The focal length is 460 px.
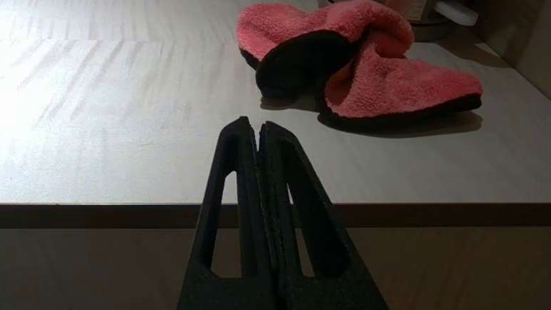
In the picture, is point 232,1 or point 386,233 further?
point 232,1

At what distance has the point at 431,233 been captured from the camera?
285 millimetres

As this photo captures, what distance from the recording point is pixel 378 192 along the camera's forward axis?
27.3cm

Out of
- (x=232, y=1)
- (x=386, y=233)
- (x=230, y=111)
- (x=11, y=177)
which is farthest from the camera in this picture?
(x=232, y=1)

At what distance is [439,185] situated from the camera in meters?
0.286

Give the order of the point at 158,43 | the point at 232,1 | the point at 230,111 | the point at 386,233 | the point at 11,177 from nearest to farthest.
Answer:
the point at 11,177 → the point at 386,233 → the point at 230,111 → the point at 158,43 → the point at 232,1

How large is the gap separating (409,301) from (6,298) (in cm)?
26.6

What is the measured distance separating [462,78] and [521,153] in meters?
0.063

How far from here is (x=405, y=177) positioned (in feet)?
0.942

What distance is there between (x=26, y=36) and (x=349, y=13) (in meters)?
0.269

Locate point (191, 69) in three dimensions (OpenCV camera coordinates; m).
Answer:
(-0.068, -0.068, 0.360)

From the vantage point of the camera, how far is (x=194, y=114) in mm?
311

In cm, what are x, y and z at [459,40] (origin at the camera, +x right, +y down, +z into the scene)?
(17.4, -11.0, 45.9)

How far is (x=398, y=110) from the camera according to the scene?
0.317 metres

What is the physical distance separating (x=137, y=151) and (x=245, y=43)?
0.499 feet

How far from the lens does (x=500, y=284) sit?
1.075 ft

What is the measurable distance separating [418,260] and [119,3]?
0.363 m

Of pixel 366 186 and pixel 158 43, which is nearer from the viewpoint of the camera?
pixel 366 186

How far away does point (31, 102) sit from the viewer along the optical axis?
0.982ft

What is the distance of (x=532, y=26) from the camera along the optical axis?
40.3 cm

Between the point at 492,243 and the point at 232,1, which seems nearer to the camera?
the point at 492,243

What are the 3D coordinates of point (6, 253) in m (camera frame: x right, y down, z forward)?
(-0.154, 0.057, 0.246)

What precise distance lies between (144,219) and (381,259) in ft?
0.484
